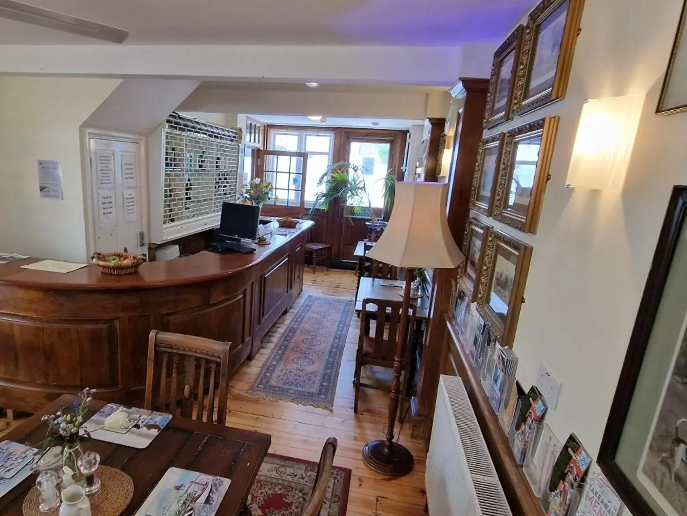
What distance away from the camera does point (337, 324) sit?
477 centimetres

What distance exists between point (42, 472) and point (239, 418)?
5.80 feet

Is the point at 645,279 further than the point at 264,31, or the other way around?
the point at 264,31

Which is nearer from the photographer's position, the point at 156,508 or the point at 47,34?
the point at 156,508

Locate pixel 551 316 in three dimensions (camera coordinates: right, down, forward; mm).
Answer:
(607, 181, 1317)

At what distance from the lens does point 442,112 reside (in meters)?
4.23

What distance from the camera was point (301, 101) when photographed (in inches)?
201

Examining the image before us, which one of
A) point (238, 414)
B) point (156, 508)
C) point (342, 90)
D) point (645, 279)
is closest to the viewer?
point (645, 279)

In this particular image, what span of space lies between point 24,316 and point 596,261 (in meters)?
2.85

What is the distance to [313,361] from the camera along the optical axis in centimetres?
379

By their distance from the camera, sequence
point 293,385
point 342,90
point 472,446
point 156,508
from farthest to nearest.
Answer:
point 342,90 > point 293,385 > point 472,446 > point 156,508

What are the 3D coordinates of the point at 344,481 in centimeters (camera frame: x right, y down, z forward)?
(-1, 128, 232)

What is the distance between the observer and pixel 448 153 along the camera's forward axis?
3354mm

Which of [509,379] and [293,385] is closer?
[509,379]

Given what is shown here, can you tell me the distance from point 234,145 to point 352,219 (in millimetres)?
2479

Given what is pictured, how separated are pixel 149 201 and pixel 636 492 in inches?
190

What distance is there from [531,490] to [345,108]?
460cm

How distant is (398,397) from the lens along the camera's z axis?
2.55 metres

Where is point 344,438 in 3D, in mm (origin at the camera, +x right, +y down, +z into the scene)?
(-11, 1212, 2748)

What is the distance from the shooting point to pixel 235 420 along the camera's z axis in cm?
274

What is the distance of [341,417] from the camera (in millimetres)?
2975

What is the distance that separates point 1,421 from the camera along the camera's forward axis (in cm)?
247

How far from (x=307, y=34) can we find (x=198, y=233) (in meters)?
3.76
